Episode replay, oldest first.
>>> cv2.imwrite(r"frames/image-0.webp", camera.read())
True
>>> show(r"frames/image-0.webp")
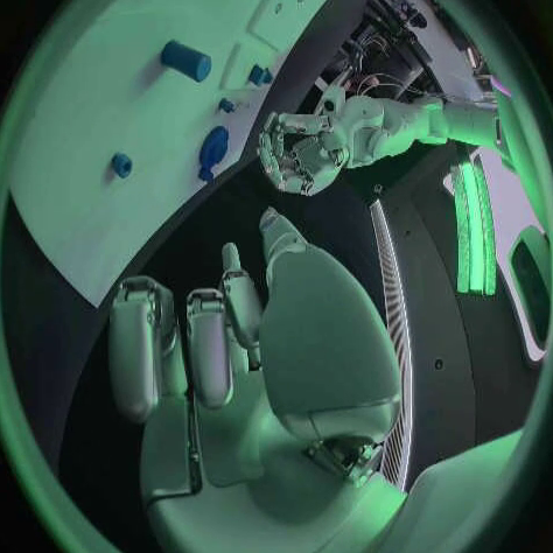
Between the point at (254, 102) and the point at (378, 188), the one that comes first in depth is the point at (254, 102).
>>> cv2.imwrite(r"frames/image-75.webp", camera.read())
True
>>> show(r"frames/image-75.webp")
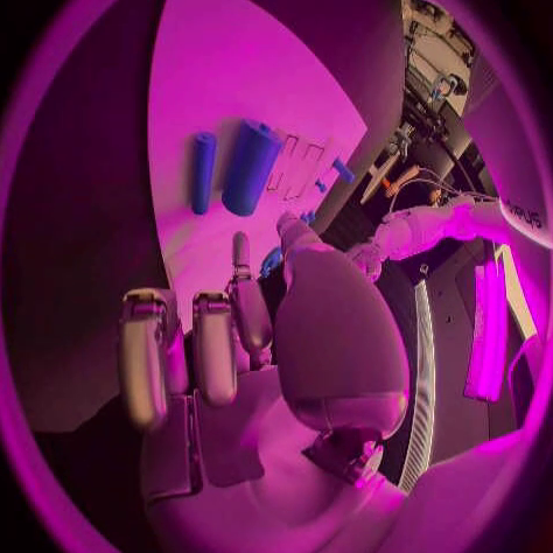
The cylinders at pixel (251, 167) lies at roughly 104 mm from the camera.
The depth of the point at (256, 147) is 94 mm.
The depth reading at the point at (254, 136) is 89 mm.
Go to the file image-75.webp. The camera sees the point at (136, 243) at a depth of 97 mm.
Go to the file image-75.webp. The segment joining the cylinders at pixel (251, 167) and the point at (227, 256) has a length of 133 mm.
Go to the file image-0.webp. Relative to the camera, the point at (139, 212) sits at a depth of 141 mm.
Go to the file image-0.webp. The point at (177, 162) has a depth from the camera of 163 mm.
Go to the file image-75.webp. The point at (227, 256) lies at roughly 219 mm from the camera.
